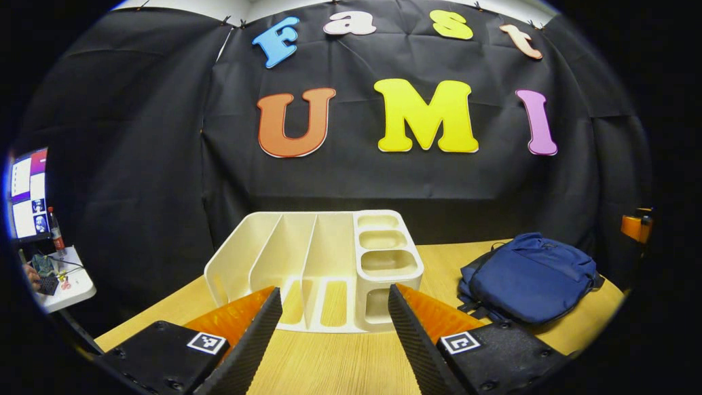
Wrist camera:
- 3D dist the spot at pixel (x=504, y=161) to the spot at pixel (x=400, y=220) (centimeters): 49.9
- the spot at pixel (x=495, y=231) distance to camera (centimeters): 65.8
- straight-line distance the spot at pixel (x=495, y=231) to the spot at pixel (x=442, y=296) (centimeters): 44.6
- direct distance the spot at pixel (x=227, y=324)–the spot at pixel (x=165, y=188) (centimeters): 84.5
